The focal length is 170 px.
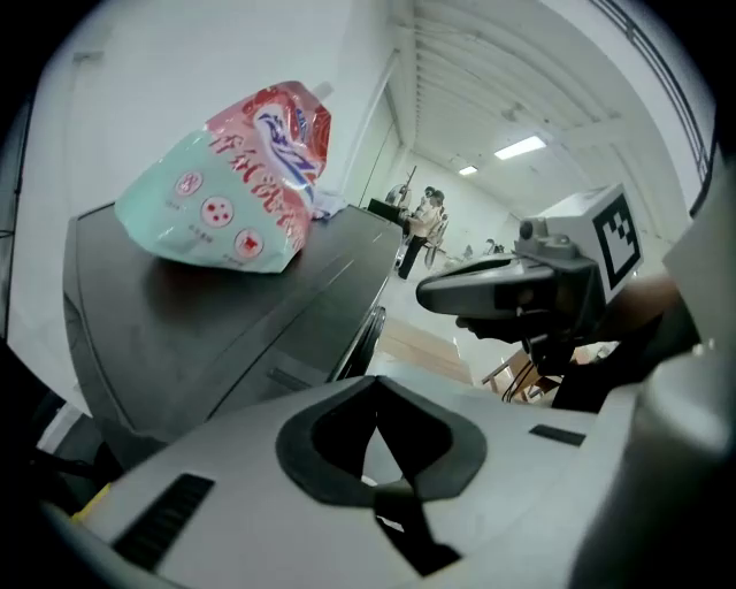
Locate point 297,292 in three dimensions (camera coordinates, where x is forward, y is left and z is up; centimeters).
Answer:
(14.1, 6.3, 0.0)

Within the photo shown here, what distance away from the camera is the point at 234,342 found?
0.087m

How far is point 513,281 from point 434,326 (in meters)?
2.201

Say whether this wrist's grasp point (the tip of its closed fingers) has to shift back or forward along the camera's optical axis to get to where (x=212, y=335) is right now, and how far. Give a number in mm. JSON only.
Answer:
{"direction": "back", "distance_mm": 28}

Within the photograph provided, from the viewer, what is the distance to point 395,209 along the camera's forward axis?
6.700ft

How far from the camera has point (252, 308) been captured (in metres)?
0.110

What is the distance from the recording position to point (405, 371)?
1.246m

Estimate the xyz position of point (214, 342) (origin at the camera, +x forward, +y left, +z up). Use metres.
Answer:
(0.080, 0.093, -0.029)

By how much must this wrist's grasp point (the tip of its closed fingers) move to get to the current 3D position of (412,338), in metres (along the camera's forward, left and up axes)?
(1.563, -0.393, -0.405)

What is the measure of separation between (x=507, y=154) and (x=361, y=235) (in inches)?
126.38

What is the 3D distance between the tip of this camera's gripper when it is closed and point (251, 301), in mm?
108

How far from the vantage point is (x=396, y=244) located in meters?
0.343

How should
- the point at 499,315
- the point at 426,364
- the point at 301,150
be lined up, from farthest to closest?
1. the point at 426,364
2. the point at 301,150
3. the point at 499,315

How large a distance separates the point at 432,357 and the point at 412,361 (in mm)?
281

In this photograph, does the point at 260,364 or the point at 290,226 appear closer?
the point at 260,364

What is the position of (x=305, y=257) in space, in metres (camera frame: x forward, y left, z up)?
(0.187, 0.075, 0.040)

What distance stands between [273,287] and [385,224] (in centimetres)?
38.5

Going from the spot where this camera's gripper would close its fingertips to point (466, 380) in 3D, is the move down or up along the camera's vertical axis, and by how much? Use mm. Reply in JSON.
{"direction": "down", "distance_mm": 782}

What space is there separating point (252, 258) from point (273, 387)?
9.8 cm

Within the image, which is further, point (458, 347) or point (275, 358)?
point (458, 347)

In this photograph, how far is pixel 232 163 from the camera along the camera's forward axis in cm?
9.0

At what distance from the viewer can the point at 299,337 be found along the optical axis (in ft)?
0.360

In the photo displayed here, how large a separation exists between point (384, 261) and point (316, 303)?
14.1 centimetres

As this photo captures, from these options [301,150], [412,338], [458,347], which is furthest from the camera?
[458,347]

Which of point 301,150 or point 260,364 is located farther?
point 301,150

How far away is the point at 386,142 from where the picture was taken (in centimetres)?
280.1

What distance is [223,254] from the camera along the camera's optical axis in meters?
0.103
